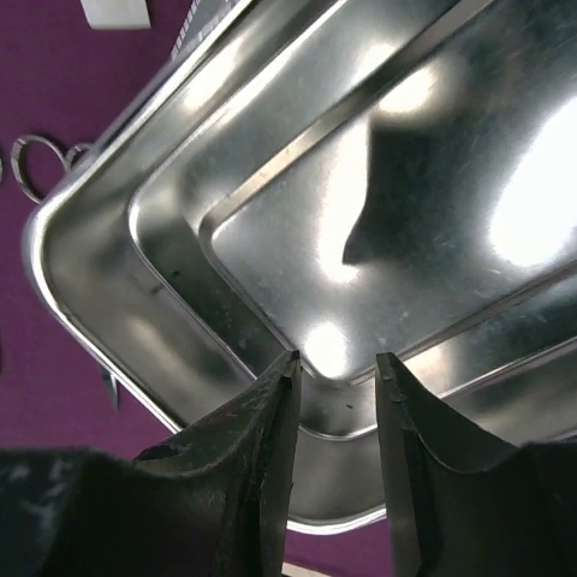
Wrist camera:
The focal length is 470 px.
the small shiny rectangular steel tray @ 477,189 left or right of hand	Right.
tool tip to the small shiny rectangular steel tray @ 477,189 along axis	4.9 cm.
fingertips to the purple cloth @ 55,77 along approach axis	8.9 cm.
